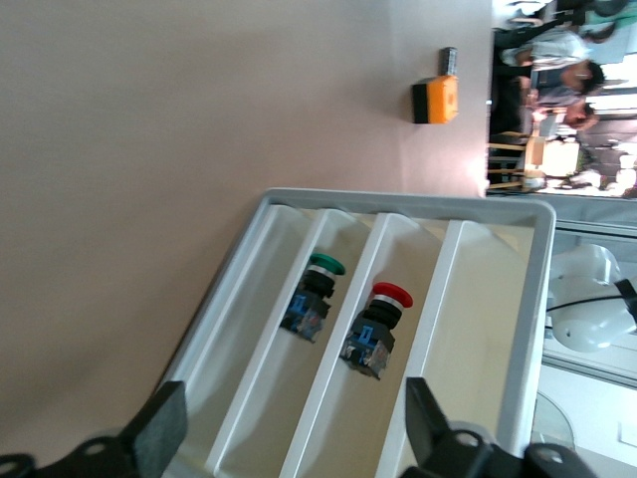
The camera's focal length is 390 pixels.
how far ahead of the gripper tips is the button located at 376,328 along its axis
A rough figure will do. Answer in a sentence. Along the tool axis, the button located at 376,328 sits beyond the tool tip by 152 millimetres.
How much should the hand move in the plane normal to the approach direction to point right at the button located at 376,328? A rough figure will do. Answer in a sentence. To center the button located at 376,328 on the tool axis, the gripper moves 55 millimetres right and 21 millimetres down.
